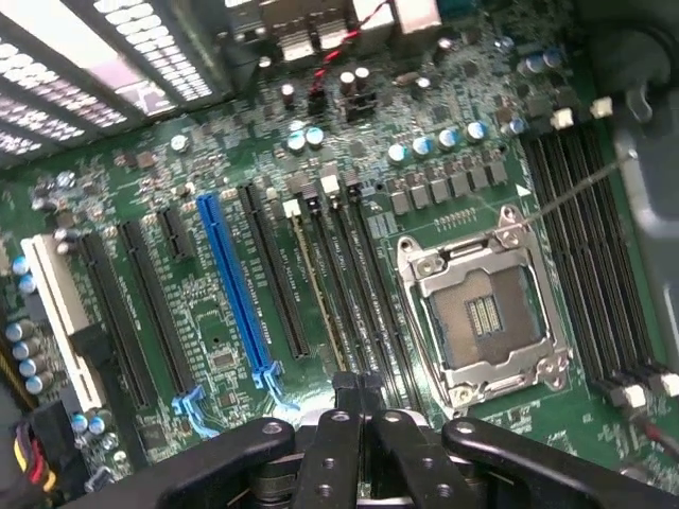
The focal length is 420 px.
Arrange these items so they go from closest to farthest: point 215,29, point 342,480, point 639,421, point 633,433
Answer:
point 342,480 < point 215,29 < point 639,421 < point 633,433

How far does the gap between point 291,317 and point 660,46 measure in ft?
0.669

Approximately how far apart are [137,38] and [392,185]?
12.6cm

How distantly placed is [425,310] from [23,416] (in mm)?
209

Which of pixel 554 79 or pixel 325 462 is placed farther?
pixel 554 79

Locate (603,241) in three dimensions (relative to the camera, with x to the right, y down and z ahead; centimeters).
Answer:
(13.8, -1.0, 21.6)

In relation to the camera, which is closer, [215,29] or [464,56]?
[215,29]

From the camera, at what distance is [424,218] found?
21.5cm

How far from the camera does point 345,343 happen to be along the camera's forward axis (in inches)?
8.47

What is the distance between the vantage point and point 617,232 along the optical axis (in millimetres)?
216

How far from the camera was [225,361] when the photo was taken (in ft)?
0.701

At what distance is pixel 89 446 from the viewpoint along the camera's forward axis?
214 mm

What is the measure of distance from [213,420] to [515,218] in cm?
18.8

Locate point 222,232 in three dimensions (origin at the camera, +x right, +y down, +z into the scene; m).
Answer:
(-0.056, -0.013, 0.201)

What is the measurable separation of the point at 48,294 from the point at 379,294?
159 millimetres

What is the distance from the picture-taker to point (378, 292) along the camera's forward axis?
0.701 ft

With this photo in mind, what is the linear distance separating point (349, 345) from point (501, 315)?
0.264ft

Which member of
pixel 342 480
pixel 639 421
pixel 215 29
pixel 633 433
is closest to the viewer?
pixel 342 480

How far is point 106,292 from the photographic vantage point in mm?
201

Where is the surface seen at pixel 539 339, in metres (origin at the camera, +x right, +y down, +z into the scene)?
(0.105, 0.042, 0.217)

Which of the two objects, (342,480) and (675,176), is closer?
(342,480)

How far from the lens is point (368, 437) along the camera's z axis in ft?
0.370

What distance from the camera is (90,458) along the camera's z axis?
21.4 centimetres
